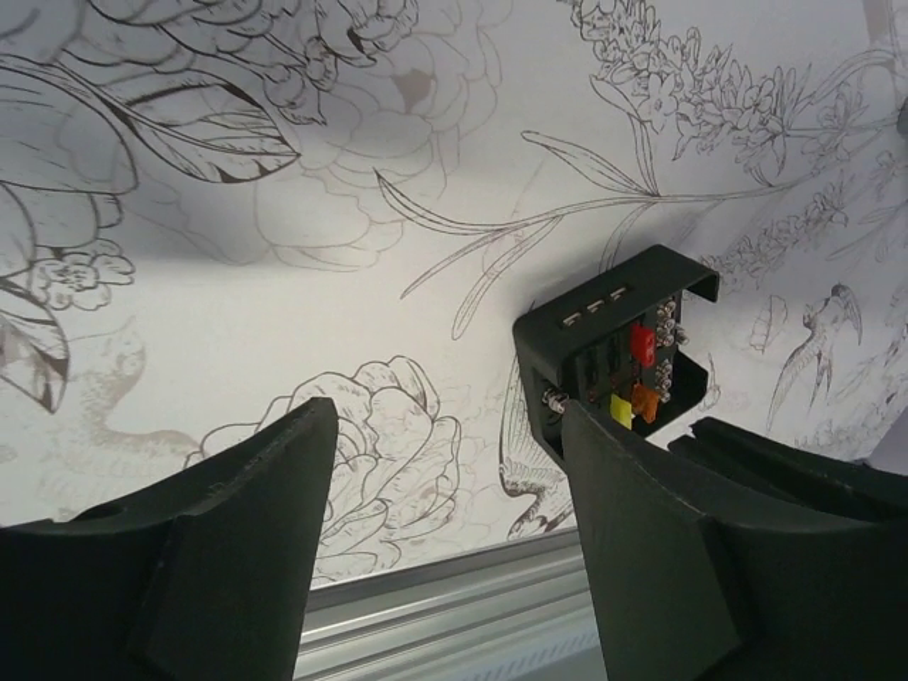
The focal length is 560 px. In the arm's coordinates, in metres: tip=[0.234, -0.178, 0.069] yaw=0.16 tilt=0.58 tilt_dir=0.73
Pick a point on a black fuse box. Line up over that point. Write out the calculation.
Black fuse box: at (598, 346)
Spot straight below the gripper: (348, 305)
Offset right in the image: about 0.096 m
Offset up in the image: about -0.032 m
Image right, in the arm's axes = (cos(yaw), sin(yaw)) = (cos(0.16), sin(0.16)) = (0.987, 0.159)
Image up, in the arm's axes = (-sin(yaw), cos(yaw)) = (-0.159, 0.987)
Move = offset right * image right + offset up * image up = 0.096 * (0.987, 0.159) + (-0.032) * (-0.159, 0.987) = (0.100, -0.016) m
Target = tip + move = (0.234, -0.178) + (0.100, -0.016) = (0.334, -0.194) m
Length of the move = sqrt(0.100^2 + (-0.016)^2) = 0.101 m
Lined up already (within 0.02 m)? 0.101 >= 0.02, so no
